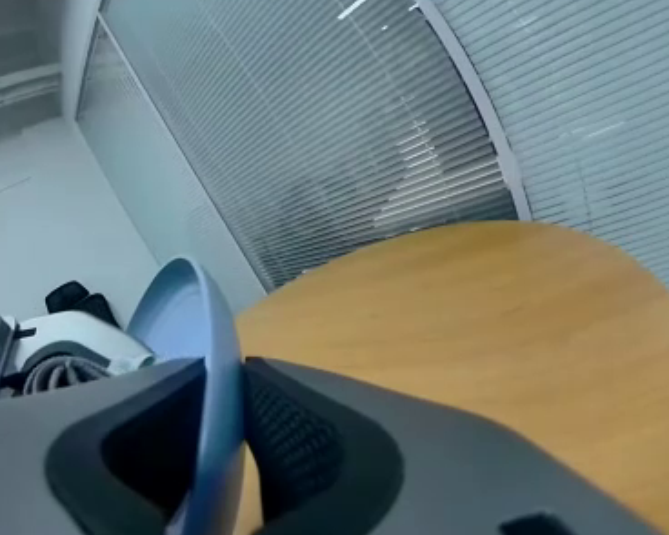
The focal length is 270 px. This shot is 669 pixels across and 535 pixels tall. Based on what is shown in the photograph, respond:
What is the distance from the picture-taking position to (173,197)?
4.237 feet

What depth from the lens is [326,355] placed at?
51.1 centimetres

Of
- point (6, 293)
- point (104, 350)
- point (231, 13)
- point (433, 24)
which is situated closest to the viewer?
point (104, 350)

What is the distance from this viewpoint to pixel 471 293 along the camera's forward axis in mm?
481

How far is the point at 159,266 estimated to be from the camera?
1.937 m

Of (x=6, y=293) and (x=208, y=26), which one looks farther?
(x=6, y=293)

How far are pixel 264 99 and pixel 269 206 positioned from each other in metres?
0.415

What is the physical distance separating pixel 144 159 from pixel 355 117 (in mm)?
1252

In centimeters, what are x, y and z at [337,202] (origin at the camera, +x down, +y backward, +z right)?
(-21.5, -92.7, 1.4)

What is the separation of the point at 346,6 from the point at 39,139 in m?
2.588

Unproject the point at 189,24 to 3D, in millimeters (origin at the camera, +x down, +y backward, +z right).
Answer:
(-896, -676, -463)

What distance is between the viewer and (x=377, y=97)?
0.678 m

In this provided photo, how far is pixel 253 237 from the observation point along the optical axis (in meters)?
1.204

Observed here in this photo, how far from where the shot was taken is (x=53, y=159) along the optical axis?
4.416ft

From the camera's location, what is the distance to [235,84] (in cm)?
78.6

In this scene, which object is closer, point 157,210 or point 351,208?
point 351,208

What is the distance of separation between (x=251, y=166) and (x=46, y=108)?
236.3cm

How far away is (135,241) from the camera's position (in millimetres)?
1830

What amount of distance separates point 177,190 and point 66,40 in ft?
4.867

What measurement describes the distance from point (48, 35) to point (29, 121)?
30.91 inches

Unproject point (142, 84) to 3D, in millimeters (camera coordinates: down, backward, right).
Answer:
(-880, -909, -862)

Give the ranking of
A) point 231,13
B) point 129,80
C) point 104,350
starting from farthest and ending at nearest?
point 129,80, point 231,13, point 104,350
